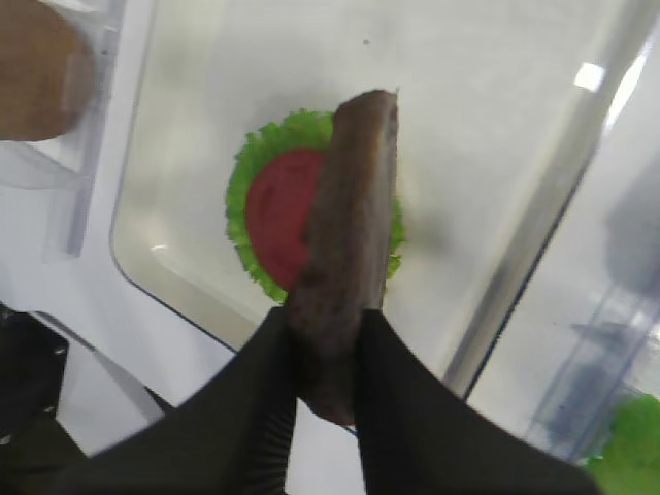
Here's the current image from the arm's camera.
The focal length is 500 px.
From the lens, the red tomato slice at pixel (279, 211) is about 29.0 centimetres away.
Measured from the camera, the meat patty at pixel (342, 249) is 10.9 centimetres away.
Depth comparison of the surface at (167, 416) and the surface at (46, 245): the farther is the surface at (46, 245).
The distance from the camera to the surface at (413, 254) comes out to 28.2 centimetres.
